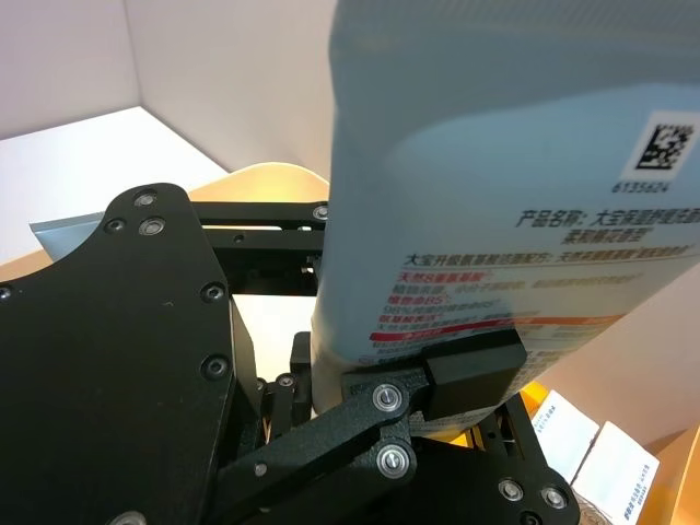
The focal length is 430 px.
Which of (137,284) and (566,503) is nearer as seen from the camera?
(137,284)

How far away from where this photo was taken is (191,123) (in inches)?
23.43

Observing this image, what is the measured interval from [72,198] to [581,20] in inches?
23.13

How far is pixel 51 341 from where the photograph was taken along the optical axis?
74mm

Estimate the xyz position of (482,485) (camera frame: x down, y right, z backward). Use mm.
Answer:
(57, 34, -109)

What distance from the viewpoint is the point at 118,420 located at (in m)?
0.066

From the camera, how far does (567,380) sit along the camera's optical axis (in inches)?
14.67

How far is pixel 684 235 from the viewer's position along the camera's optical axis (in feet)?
0.198

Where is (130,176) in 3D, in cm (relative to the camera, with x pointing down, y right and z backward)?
(-11.0, -28.4, -54.9)

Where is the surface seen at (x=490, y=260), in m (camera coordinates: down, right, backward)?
(0.000, 0.020, -0.061)

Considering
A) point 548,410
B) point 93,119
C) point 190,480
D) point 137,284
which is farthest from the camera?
point 93,119

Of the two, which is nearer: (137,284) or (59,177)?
(137,284)

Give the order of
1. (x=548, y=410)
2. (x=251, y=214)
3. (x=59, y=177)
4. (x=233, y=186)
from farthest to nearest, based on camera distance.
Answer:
(x=59, y=177) → (x=233, y=186) → (x=548, y=410) → (x=251, y=214)

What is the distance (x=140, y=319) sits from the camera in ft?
0.257

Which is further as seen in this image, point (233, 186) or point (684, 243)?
point (233, 186)

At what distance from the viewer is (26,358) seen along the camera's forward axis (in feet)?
0.236

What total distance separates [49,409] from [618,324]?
35.5 centimetres

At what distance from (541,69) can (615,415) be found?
1.313 ft

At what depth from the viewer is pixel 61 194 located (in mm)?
510

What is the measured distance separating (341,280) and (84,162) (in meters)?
0.609

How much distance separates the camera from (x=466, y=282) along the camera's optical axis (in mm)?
64

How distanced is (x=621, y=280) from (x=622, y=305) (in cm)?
1.0

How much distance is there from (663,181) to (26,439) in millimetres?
94
